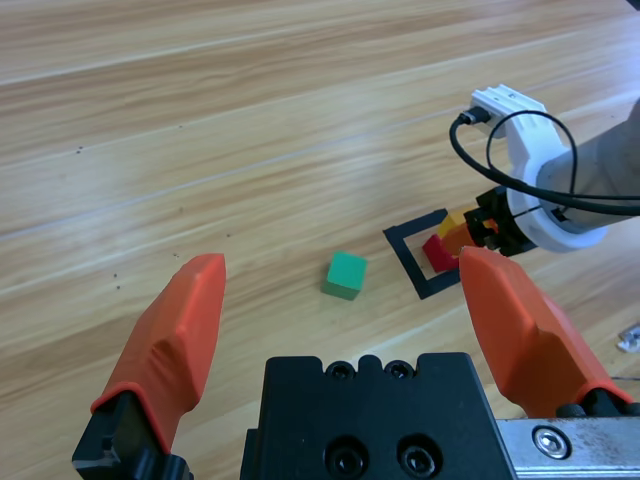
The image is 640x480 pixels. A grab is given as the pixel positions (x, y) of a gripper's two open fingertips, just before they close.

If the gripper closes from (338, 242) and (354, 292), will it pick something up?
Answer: No

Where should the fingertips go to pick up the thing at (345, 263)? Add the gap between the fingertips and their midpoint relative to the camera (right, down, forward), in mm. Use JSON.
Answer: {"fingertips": [[318, 271], [366, 287]], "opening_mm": 61, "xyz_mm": [29, 44, 476]}

